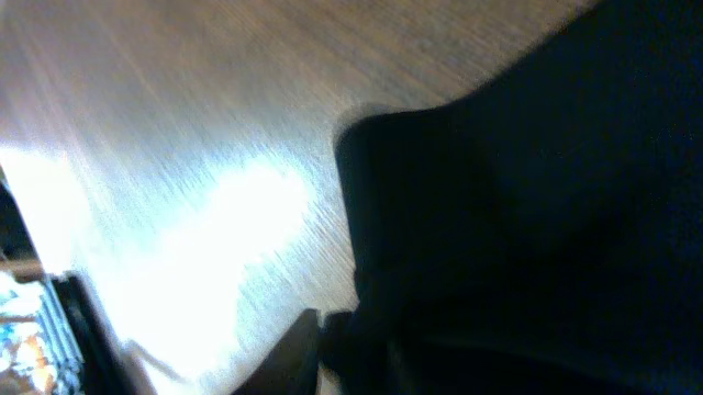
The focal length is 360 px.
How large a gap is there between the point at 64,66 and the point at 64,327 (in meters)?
0.27

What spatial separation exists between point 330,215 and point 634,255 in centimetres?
12.5

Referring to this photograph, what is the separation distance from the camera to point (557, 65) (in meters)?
0.13

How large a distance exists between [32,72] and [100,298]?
0.30m

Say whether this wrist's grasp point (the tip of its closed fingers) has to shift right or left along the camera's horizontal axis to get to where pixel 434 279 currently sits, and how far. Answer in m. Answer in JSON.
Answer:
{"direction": "right", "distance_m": 0.036}

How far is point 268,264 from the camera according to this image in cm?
20.9

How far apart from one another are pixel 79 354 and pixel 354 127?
1.123 ft

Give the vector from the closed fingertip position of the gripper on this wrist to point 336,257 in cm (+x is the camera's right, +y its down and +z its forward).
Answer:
(-0.6, -0.4, 8.8)

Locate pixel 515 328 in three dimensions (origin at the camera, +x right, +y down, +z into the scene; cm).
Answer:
(6.3, 5.0, 13.4)

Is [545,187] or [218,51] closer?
[545,187]

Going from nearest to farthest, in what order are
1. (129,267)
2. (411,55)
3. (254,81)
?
(411,55)
(254,81)
(129,267)

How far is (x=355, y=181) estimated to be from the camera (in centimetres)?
17.5

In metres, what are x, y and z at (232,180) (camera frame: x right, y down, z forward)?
(-0.074, -0.010, 0.226)

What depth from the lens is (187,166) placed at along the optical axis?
0.827 ft

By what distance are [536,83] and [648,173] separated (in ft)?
0.16

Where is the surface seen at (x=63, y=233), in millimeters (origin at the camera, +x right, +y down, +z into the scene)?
(-304, 39, 376)

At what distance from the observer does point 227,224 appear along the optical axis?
0.750ft

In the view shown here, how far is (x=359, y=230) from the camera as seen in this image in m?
0.17

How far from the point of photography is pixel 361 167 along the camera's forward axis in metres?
0.17

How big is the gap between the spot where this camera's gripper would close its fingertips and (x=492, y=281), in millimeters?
76

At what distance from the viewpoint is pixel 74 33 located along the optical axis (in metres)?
0.35

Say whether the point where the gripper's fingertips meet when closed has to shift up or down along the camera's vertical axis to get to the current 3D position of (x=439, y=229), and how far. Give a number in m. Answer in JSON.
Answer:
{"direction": "up", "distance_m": 0.020}

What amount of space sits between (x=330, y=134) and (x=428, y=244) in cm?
7.5

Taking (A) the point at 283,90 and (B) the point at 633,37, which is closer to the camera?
(B) the point at 633,37

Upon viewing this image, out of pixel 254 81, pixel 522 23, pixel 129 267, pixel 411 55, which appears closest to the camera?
pixel 522 23

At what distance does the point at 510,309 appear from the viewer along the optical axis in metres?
0.14

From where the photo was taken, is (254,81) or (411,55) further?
(254,81)
